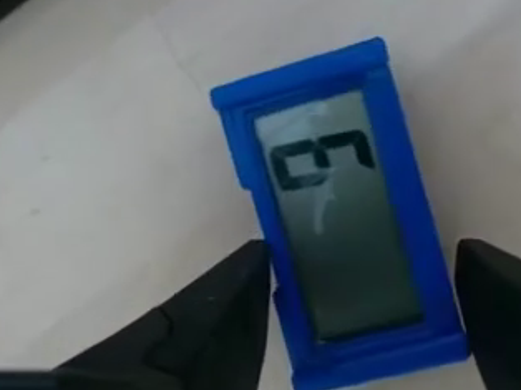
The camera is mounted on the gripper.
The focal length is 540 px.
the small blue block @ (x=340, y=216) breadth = 3 cm.
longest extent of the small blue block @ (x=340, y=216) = 6 cm.
